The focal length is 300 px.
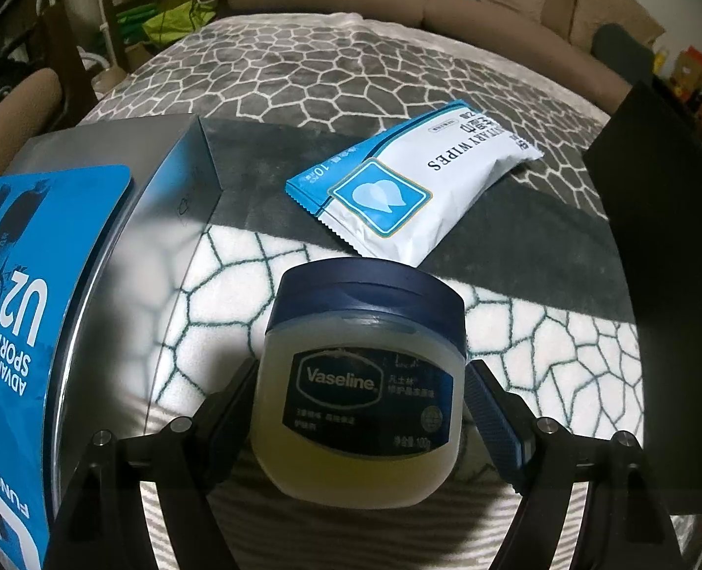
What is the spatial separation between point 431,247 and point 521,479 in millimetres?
105

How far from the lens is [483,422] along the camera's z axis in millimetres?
86

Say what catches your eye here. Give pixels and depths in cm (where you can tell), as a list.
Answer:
- silver-and-blue cardboard box [36, 340]
- patterned blanket [366, 74]: 22.9 cm
- white-and-blue foil sachet [410, 197]: 14.2 cm
- dark blue lid [367, 288]: 8.7 cm

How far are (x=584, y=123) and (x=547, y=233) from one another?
10.96 inches

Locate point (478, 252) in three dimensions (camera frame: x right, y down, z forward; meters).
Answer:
(0.070, -0.018, 0.155)

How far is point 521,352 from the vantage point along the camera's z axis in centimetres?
13.3

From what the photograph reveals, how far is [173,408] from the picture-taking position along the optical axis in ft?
0.35

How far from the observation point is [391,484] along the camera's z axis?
69 millimetres

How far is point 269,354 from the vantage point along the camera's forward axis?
0.293 feet

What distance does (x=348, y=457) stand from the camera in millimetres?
70

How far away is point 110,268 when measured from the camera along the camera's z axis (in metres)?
0.07

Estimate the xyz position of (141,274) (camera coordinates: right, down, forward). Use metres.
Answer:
(-0.077, -0.004, 0.092)

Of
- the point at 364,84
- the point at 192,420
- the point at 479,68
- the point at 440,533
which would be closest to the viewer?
the point at 192,420

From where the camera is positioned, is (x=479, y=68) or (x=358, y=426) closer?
(x=358, y=426)

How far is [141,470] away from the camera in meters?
0.06

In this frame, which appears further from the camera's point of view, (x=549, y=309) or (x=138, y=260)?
(x=549, y=309)

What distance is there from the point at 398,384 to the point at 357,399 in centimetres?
1.2

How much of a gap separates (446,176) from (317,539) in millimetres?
180
